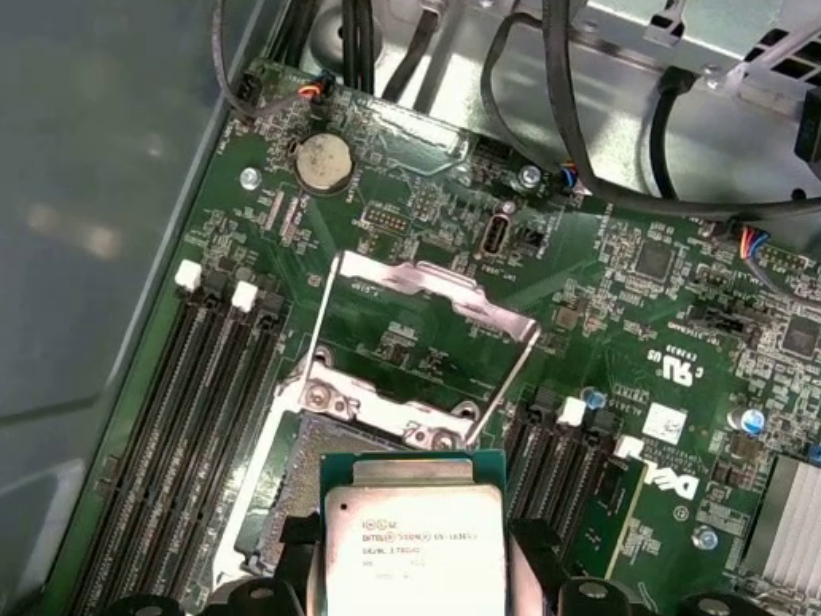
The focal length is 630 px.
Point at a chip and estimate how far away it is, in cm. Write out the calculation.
Pixel: (801, 338)
Opposite edges: (795, 354), (809, 318)
Span in the image = sqrt((809 - 795)**2 + (354 - 318)**2) = 39 px
Real span ~ 1.4 cm
Distance = focal length * real span / span in the image = 630 * 1.4 / 39 = 22.6 cm
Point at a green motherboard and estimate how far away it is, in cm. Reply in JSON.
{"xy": [705, 378], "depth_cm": 22.1}
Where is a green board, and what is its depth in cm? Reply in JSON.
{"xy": [610, 282], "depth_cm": 22.4}
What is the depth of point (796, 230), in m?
0.232
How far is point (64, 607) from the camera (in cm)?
22.1
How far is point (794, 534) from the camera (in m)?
0.208
